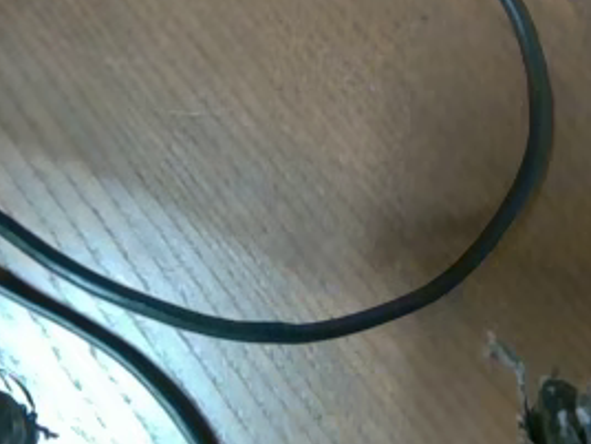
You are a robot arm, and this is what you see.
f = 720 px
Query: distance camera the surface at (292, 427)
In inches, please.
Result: 8.1 inches.
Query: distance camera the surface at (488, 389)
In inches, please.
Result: 8.0 inches.
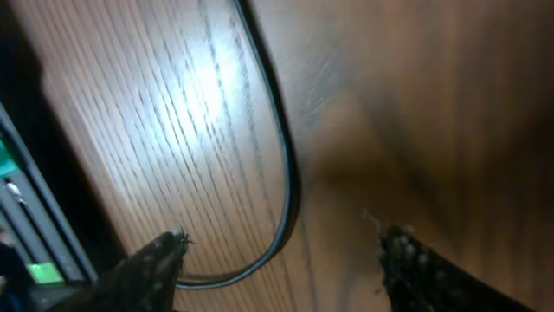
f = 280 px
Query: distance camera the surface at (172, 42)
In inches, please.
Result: 5.4 inches.
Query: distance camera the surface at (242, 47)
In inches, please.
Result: 5.1 inches.
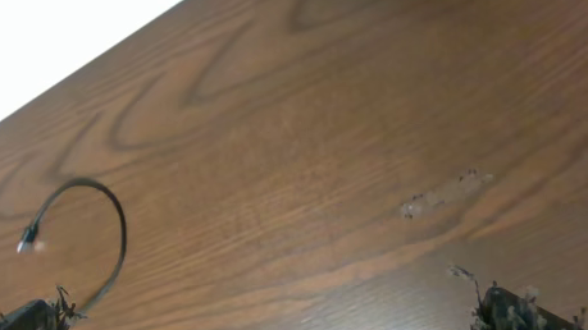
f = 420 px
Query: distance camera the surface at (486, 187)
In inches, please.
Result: 14.7 inches.
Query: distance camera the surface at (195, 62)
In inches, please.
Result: 17.6 inches.
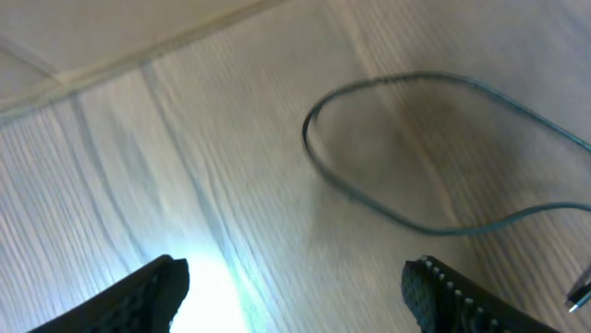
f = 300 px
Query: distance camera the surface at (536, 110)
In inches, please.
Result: 11.3 inches.
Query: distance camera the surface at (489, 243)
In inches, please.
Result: 10.4 inches.
